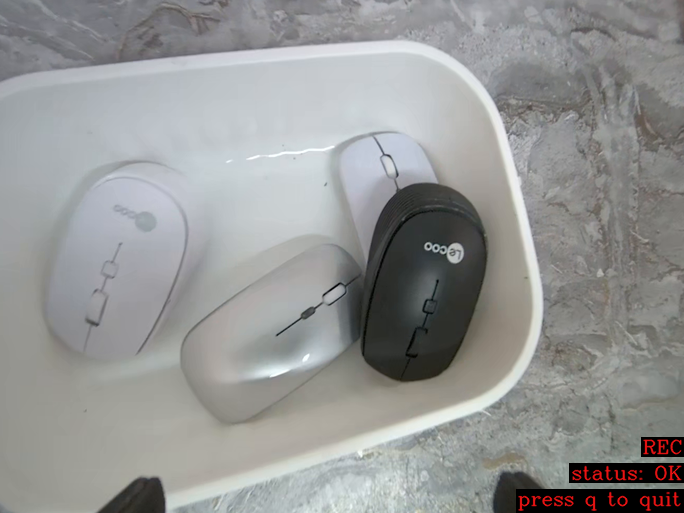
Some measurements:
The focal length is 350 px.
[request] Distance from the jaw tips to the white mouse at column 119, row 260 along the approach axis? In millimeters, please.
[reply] 97
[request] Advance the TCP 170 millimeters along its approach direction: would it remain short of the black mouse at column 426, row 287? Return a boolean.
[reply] False
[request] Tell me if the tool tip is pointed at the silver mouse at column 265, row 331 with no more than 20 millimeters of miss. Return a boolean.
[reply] False
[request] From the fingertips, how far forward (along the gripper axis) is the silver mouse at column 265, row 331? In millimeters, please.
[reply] 104
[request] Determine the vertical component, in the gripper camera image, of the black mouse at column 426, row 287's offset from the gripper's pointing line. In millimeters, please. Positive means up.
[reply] 13
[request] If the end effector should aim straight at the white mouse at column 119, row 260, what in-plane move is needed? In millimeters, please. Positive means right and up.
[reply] (-103, 22)
